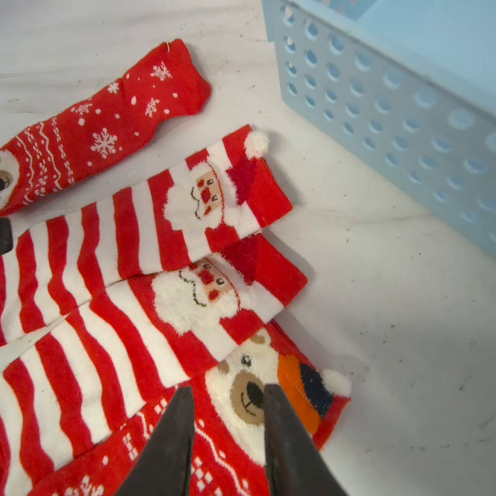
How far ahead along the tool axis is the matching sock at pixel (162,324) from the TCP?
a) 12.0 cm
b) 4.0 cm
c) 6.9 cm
c)
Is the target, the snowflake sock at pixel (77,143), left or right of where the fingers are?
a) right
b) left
b)
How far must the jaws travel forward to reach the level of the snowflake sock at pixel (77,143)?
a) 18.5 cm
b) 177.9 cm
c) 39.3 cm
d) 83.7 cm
a)
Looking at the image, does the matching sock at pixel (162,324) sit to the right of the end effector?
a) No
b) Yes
a)
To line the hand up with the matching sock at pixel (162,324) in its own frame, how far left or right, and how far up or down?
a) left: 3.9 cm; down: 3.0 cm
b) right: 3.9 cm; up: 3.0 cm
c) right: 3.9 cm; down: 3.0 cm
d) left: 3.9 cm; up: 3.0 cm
a)
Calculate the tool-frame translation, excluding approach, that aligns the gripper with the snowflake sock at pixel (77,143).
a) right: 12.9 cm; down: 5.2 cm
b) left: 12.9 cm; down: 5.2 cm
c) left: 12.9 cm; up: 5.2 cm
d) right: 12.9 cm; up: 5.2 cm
c)
